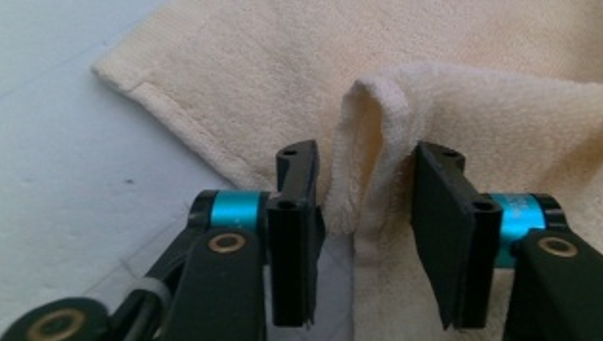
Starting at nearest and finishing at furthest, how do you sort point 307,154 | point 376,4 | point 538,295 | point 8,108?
1. point 538,295
2. point 307,154
3. point 8,108
4. point 376,4

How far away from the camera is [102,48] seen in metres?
0.122

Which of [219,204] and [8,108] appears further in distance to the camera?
[8,108]

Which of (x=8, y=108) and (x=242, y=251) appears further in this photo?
(x=8, y=108)

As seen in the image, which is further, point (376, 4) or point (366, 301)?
point (376, 4)

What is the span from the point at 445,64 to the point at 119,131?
0.090m

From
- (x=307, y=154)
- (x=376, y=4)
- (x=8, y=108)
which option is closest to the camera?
(x=307, y=154)

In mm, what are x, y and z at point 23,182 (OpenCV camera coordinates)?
(-69, 3, 106)

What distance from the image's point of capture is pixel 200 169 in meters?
0.114

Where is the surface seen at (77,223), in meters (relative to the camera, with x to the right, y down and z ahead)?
(-0.054, 0.013, 0.105)

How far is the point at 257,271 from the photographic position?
2.52 inches

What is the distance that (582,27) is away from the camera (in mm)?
145

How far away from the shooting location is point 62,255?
0.102 meters

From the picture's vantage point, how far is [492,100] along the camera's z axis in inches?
4.08

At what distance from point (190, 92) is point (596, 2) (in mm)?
153

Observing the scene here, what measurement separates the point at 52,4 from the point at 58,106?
3.5 cm

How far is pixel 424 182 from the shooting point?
8.9cm

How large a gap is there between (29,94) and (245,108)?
5.7 centimetres

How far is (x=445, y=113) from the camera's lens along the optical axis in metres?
0.103

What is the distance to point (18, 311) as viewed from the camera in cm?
9.7

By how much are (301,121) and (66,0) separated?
0.080m

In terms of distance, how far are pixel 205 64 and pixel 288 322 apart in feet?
0.267

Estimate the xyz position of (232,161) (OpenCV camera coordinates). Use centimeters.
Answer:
(-1.9, -0.2, 11.5)
